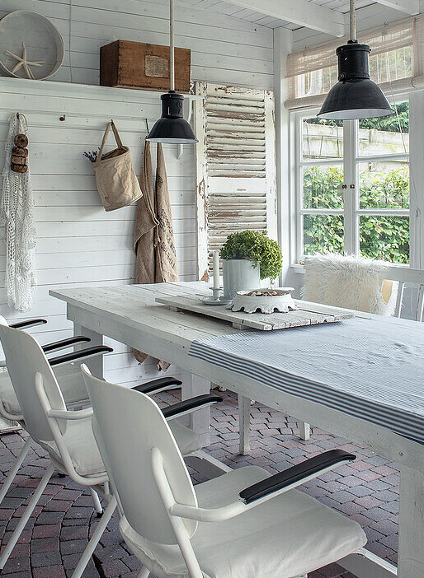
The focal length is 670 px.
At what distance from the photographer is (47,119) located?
426 centimetres

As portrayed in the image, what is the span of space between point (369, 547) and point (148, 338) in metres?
1.16

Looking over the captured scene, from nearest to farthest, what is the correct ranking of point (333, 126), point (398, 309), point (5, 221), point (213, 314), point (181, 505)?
point (181, 505) → point (213, 314) → point (398, 309) → point (5, 221) → point (333, 126)

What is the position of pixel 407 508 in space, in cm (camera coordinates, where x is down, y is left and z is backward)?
(48, -43, -150)

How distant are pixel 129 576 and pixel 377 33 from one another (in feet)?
11.7

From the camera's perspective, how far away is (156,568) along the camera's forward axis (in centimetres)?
160

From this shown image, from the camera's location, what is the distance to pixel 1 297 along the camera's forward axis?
4.21 metres

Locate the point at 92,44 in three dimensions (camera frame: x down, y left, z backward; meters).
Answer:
(-1.63, 0.80, -4.40)

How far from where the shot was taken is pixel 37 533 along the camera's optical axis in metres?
2.82

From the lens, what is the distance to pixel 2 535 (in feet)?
9.24

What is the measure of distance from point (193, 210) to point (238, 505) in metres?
3.59

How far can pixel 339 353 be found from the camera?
206 cm

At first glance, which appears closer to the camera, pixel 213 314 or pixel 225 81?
pixel 213 314

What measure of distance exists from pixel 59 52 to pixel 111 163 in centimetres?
76

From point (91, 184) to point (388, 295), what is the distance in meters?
2.13

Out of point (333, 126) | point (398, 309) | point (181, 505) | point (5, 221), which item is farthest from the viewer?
point (333, 126)

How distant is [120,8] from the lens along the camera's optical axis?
14.7 feet

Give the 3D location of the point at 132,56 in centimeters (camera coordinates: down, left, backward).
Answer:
(-149, 51, -422)

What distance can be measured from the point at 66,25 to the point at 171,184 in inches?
50.0

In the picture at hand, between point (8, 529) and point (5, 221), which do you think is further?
point (5, 221)

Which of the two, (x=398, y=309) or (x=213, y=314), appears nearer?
(x=213, y=314)

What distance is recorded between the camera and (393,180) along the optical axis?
4.36 metres

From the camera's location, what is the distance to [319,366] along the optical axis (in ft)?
6.23
